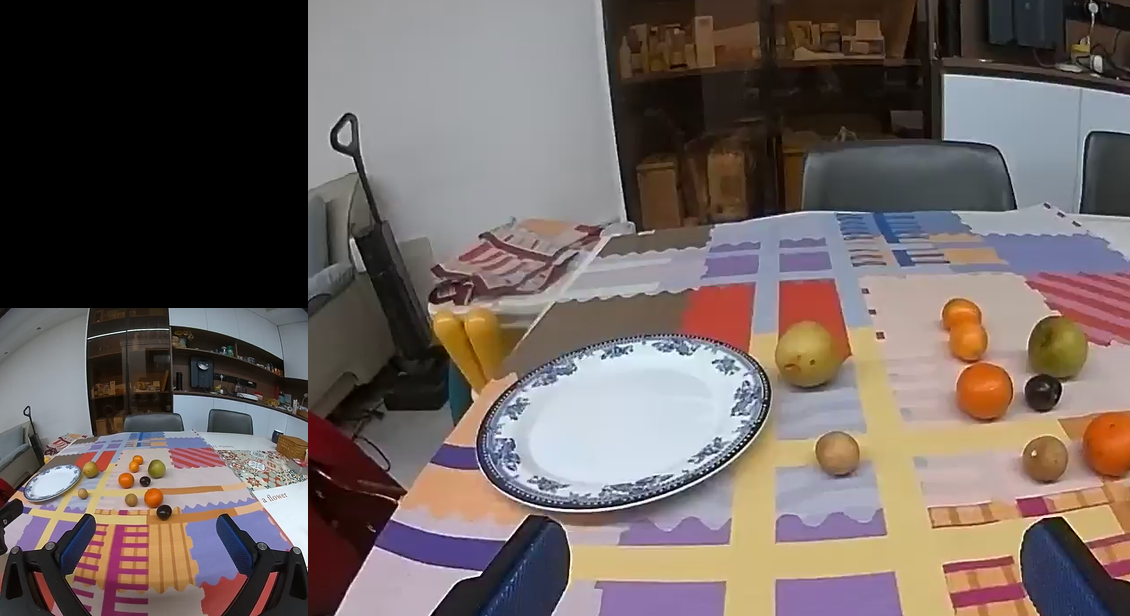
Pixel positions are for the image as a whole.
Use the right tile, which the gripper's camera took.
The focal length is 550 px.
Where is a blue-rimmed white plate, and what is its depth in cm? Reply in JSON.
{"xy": [623, 420], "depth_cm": 37.9}
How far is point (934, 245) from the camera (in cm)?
67.7
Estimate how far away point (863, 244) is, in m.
0.692
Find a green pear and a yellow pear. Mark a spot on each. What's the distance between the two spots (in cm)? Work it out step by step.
Green pear: at (1057, 345), depth ≈ 37.7 cm
Yellow pear: at (809, 354), depth ≈ 38.5 cm
Difference across the image ≈ 18.8 cm
Depth difference = 38.5 − 37.7 = 0.8 cm
Straight-line distance = √(difference across the image² + depth difference²) = √(18.8² + 0.8²) = 18.8 cm
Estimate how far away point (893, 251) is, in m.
0.663
